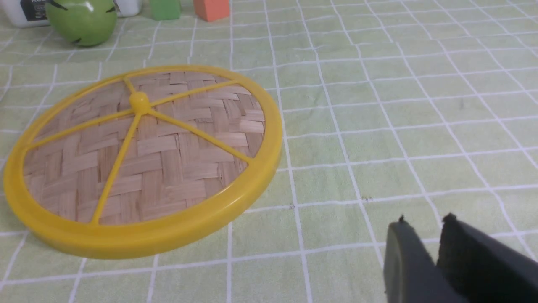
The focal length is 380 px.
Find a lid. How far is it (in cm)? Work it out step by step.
Pixel: (143, 155)
Edge pixels: (7, 198), (281, 127)
Size in the image = sqrt((281 - 7)^2 + (198 - 127)^2) = 283 px
True size: about 21.1 cm
Depth = focal length * true size / size in the image = 380 * 21.1 / 283 = 28.3 cm
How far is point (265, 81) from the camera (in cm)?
40.1
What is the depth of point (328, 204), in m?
0.280
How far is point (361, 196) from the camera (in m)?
0.284
